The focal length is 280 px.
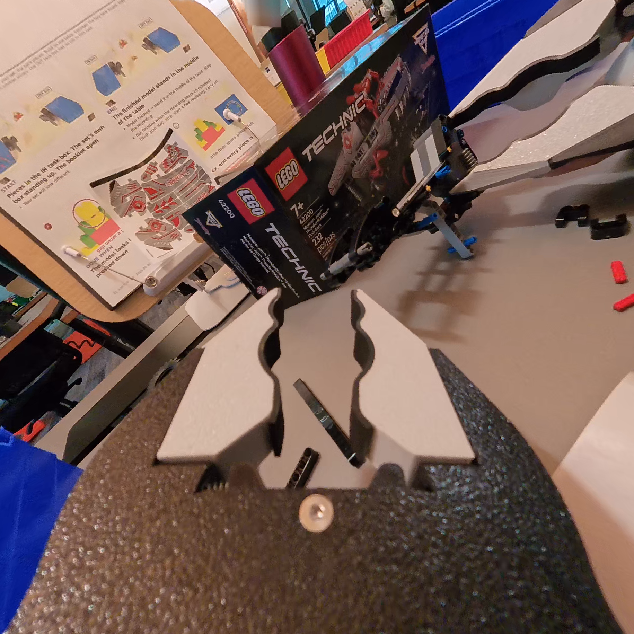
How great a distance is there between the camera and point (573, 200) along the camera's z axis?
21.2 centimetres

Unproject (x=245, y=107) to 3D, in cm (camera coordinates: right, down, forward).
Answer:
(-8.6, -24.9, 33.8)

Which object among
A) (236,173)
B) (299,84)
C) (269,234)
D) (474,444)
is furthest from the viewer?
(299,84)

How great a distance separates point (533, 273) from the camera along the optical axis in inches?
7.50

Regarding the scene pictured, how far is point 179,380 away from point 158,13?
1.467 feet

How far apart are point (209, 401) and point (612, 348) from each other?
190 mm

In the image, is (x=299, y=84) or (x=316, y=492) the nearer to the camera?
(x=316, y=492)

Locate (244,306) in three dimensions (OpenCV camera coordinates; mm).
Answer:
(-102, -14, 388)

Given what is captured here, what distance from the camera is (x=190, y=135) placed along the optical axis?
323mm

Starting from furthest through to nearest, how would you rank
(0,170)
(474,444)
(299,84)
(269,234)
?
(299,84) → (0,170) → (269,234) → (474,444)

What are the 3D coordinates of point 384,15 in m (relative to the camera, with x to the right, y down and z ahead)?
(0.874, -3.931, 3.719)

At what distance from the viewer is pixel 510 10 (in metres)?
0.300

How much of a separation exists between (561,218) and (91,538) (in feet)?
0.922

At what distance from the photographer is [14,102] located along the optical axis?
0.939ft

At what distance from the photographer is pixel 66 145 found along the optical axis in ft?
0.967

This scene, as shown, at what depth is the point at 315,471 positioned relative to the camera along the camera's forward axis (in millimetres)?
181

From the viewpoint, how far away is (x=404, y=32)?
0.273 meters

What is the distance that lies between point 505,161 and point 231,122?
29.7 centimetres

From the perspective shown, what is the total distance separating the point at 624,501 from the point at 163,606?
14.7 cm

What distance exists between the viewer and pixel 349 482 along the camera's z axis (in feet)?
0.543

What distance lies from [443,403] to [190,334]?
1.347 ft

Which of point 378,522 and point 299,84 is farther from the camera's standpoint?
point 299,84

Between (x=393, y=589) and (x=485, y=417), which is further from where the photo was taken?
(x=485, y=417)
